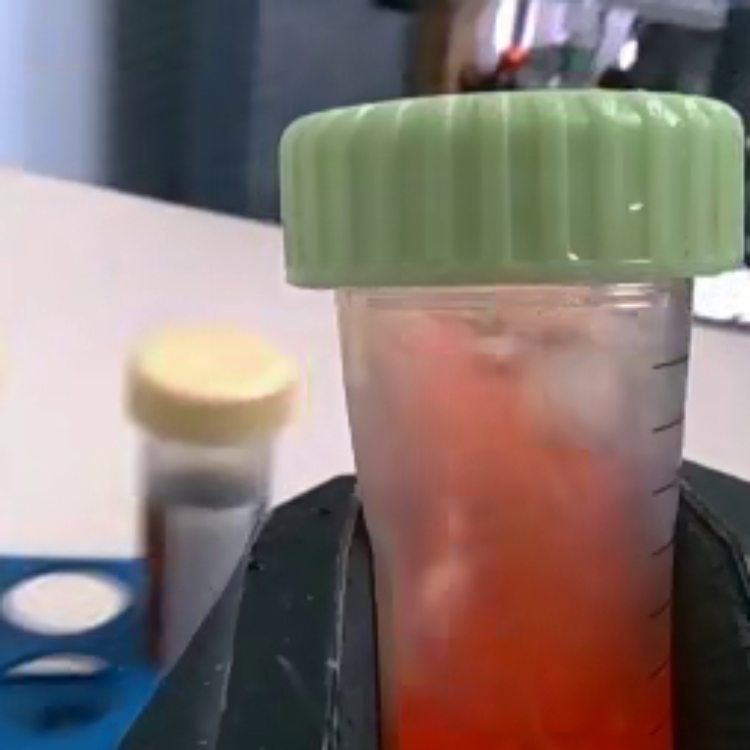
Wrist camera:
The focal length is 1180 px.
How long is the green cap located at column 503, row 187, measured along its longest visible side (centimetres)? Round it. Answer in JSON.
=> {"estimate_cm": 3}
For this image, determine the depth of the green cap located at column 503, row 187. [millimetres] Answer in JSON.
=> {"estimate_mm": 73}
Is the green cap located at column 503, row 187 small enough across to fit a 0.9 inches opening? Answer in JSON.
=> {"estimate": true}
